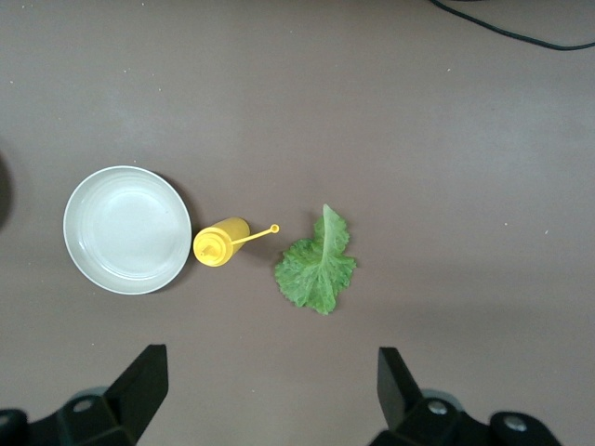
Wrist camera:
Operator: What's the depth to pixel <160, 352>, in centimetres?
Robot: Around 14.4 centimetres.
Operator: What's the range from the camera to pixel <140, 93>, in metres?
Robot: Around 0.543 metres.
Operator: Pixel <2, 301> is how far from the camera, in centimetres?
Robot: Around 59.4 centimetres.
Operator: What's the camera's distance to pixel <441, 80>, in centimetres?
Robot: Around 52.8 centimetres.
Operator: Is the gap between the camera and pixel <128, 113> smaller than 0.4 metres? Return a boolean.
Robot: False
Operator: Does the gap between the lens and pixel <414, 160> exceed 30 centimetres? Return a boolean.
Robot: True
